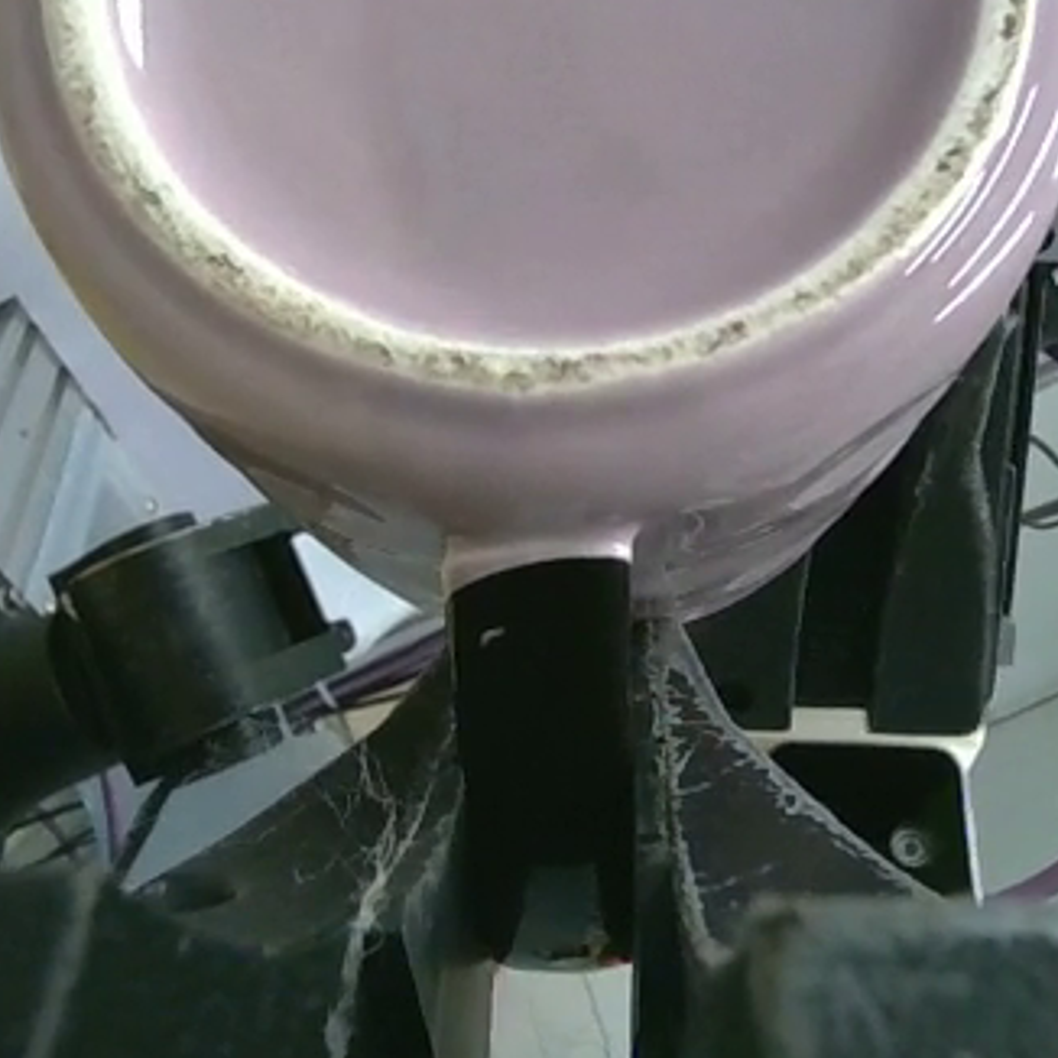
If y counts upward from the bottom of the image, does min(y of the lilac mug, y of the black handle) equal the y of the lilac mug?
no

Rotate this image 180 degrees: would the lilac mug then appear lower than the black handle?
yes

